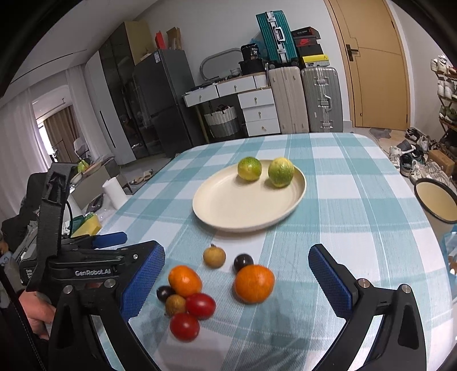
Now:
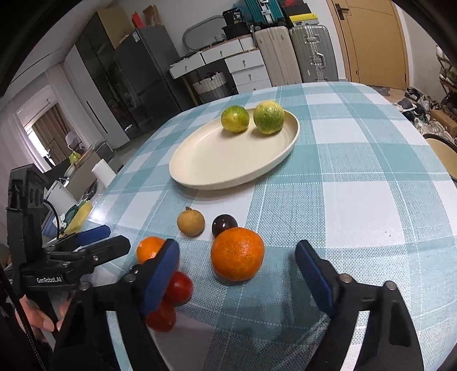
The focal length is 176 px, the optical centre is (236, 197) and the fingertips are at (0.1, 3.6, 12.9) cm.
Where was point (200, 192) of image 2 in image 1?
[220, 231]
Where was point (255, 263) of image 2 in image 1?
[268, 290]
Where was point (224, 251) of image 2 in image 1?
[247, 281]
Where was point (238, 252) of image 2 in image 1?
[258, 281]
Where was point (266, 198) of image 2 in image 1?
[275, 243]
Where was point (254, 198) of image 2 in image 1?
[265, 242]
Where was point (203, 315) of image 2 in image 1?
[223, 328]
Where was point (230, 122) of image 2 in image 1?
[245, 172]
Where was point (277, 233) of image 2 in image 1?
[283, 270]
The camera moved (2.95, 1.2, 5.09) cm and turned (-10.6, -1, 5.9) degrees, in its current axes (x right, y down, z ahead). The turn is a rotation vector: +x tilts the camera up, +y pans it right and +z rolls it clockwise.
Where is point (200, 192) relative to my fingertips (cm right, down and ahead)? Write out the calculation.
Same point in image 1: (220, 231)
Lens distortion: small
Corrected for the turn = (220, 231) rotated by (10.6, 1, -5.9) degrees = (225, 199)
Parallax in x = 225 − 200 = 25 px
Pixels from centre = 225 − 236 = -11 px
Depth = (focal length × move right − pixels from centre × move ahead) / parallax = (176 × 2.95 − (-11) × 5.09) / 25 = (519.2 − (-55.99)) / 25 = 575.19 / 25 = 23.0 cm
Right of the camera = (x − centre x) × depth / focal length = (200 − 236) × 23.0 / 176 = -4.7 cm
Down from the camera = (y − centre y) × depth / focal length = (192 − 197) × 23.0 / 176 = -0.7 cm
Offset = (right, down, depth) − fingertips = (-4.7, -0.7, 23.0) − (0.1, 3.6, 12.9) = (-4.8, -4.3, 10.1) cm
Between the fingers? no
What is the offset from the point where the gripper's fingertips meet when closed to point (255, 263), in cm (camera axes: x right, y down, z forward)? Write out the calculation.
Same point in image 1: (268, 290)
Lens distortion: too large to triangulate
Depth ≈ 12.1 cm
Right of the camera ≈ 1.4 cm
Down from the camera ≈ 4.8 cm
Offset = (right, down, depth) − fingertips = (1.4, 4.8, 12.1) − (0.1, 3.6, 12.9) = (1.3, 1.2, -0.8) cm
Between the fingers? yes
